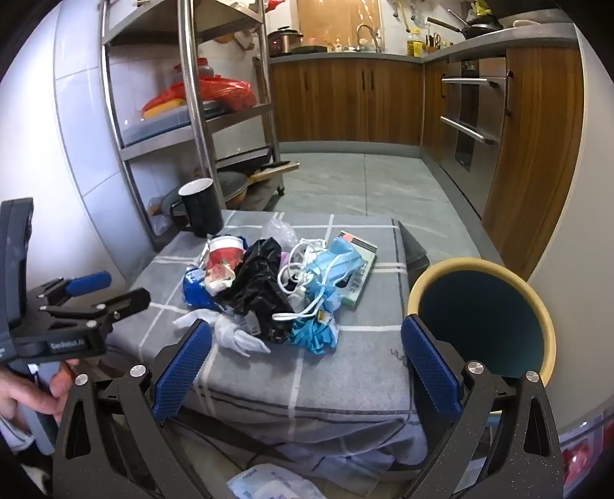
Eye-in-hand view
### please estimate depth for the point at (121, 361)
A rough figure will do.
Approx. 11 inches

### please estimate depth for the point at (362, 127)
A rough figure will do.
Approx. 60 inches

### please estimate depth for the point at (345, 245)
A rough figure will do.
Approx. 13 inches

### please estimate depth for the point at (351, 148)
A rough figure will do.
Approx. 65 inches

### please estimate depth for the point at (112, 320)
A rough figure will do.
Approx. 5 inches

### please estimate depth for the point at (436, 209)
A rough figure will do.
Approx. 38 inches

